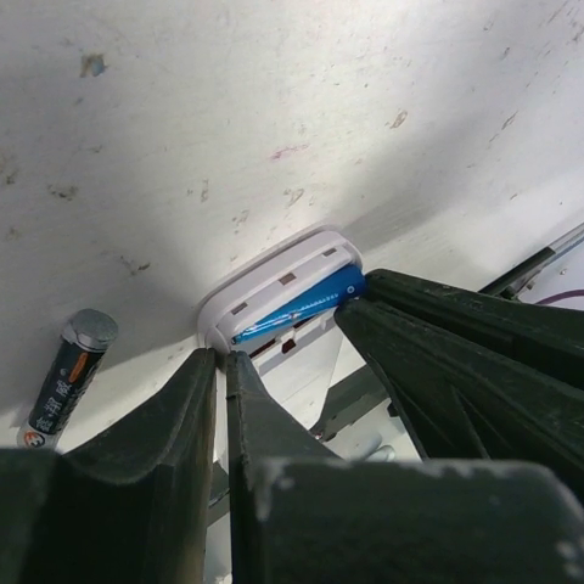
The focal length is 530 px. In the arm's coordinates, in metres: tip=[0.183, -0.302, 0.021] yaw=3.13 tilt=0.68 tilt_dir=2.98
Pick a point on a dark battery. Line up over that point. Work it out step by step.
Dark battery: at (72, 375)
Where the gripper would land: (199, 331)
Gap right in the image ≈ -0.036 m
Gap up in the image ≈ 0.028 m (measured in the arm's xy plane; from this camera angle, the point appears below the landing spot)
Image right, in the arm's axes = (cos(yaw), sin(yaw)) = (cos(3.13), sin(3.13)) = (-1.000, 0.012)
Image up, in the arm's axes = (-sin(yaw), cos(yaw)) = (-0.012, -1.000)
Move = gap right × image right + gap up × image up = -0.036 × (-1.000, 0.012) + 0.028 × (-0.012, -1.000) = (0.036, -0.028) m
Goal = tip + move = (0.183, -0.302) + (0.036, -0.028) = (0.219, -0.330) m
Distance to move = √(0.036² + (-0.028)²) = 0.046 m
Lined up already (within 0.02 m)? 0.046 ≥ 0.02, so no
